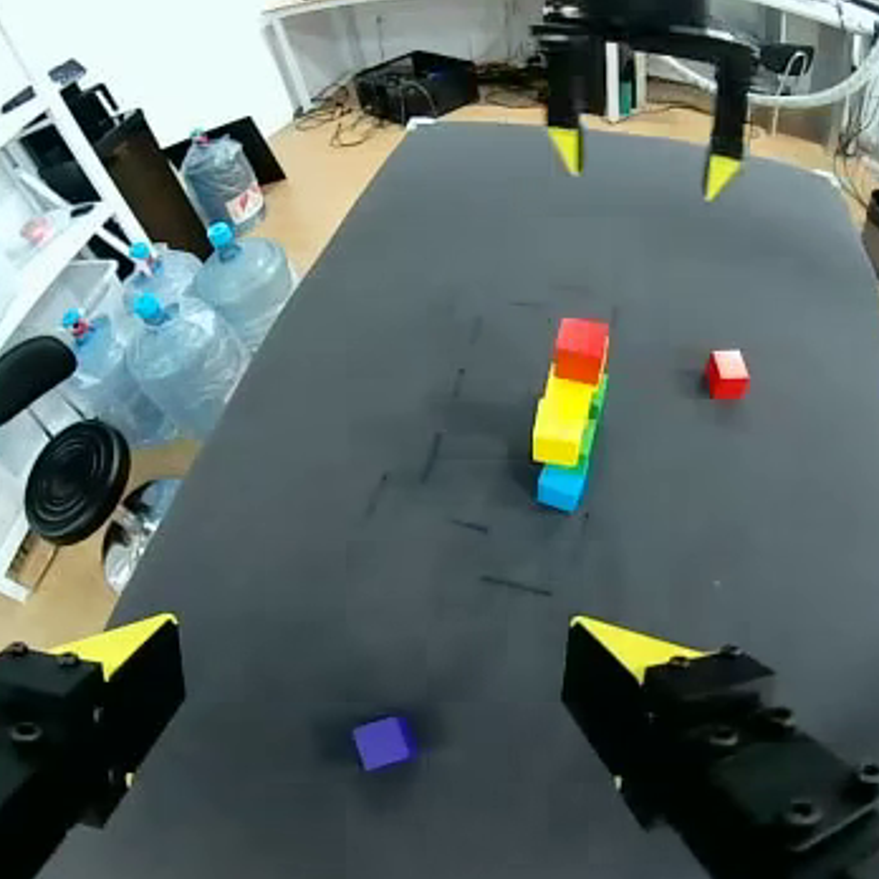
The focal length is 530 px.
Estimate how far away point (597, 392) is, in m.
0.340
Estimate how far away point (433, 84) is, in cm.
206.8
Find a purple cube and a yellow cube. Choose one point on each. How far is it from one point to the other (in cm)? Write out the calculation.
Purple cube: at (382, 741), depth ≈ 29.1 cm
Yellow cube: at (556, 433), depth ≈ 31.3 cm
Offset across the image ≈ 22.0 cm
Depth offset = 31.3 - 29.1 = 2.2 cm
Straight-line distance = sqrt(offset across the image^2 + depth offset^2) = sqrt(22.0^2 + 2.2^2) = 22.1 cm
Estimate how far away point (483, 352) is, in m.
0.476
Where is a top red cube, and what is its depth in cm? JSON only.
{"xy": [584, 342], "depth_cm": 31.0}
